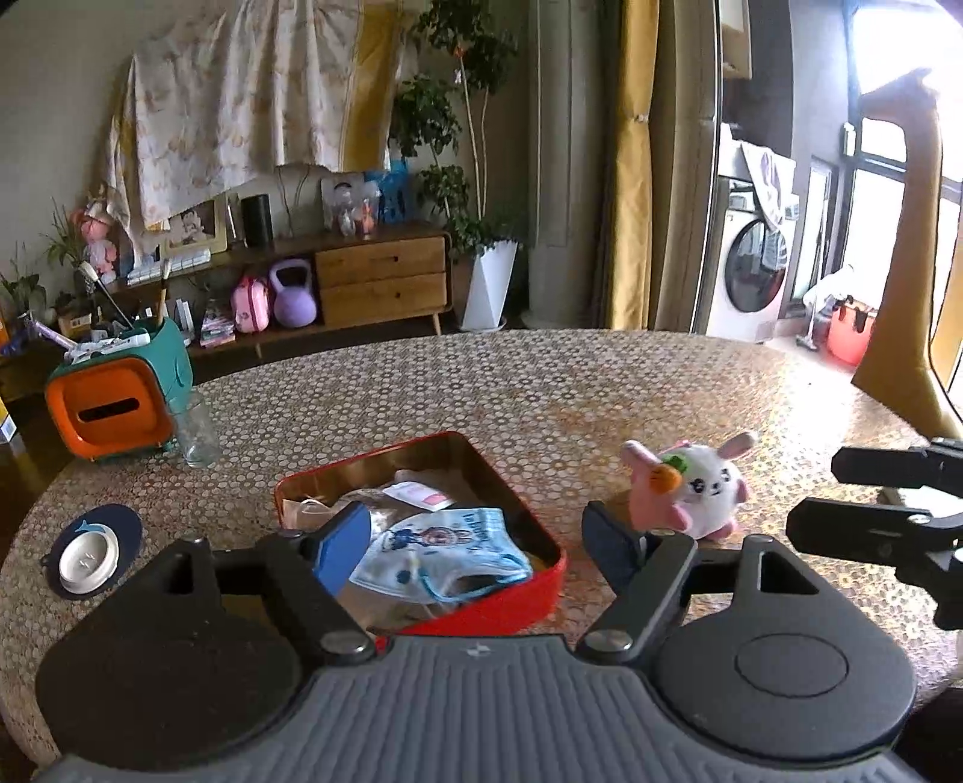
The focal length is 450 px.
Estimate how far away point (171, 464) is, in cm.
46.2
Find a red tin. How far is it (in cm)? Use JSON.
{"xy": [482, 609], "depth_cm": 26.2}
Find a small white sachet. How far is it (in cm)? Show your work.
Position in the image: (419, 494)
Endpoints: (391, 485), (449, 506)
Span in the image = √((449 − 391)² + (506 − 485)²) = 62 px
True span ≈ 5.1 cm
Depth = focal length × true span ÷ span in the image = 450 × 5.1 ÷ 62 = 37.0 cm
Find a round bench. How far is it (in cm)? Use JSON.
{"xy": [542, 386], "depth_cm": 61.7}
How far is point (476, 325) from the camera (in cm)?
192.3
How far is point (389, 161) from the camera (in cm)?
154.4
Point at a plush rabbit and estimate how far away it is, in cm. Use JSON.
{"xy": [693, 485], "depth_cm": 32.7}
